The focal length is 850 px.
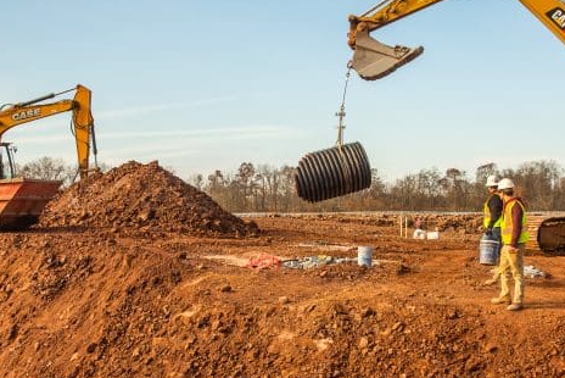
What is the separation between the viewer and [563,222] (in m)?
16.6

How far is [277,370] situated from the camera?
9814 mm

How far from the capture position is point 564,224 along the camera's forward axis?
54.4 ft

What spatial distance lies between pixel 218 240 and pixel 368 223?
12.8 meters

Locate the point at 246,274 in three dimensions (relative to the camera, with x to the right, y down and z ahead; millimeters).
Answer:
(-542, 1301, 12753)

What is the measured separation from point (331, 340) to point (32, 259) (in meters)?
6.86

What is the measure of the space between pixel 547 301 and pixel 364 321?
2.56 m

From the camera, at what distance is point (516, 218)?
1013 centimetres

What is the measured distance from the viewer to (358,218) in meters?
31.7

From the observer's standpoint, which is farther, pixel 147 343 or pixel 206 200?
pixel 206 200

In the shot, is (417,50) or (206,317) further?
(417,50)

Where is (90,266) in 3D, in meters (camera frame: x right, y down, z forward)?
(-3.11, 1.26, 13.72)

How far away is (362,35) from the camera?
46.6ft

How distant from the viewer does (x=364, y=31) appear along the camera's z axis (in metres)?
14.3

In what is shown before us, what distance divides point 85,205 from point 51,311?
26.3ft

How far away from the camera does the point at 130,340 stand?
1137cm

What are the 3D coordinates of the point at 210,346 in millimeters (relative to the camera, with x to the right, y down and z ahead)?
(-900, 1962, 10446)

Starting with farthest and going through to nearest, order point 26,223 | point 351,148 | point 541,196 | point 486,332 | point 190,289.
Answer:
point 541,196 → point 26,223 → point 351,148 → point 190,289 → point 486,332

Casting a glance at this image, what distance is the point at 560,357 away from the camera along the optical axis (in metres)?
9.13

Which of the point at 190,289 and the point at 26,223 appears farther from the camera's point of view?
the point at 26,223

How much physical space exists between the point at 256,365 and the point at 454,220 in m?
20.3

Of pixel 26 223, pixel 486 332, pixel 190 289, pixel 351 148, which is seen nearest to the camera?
pixel 486 332

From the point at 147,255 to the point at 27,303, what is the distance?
2035 mm
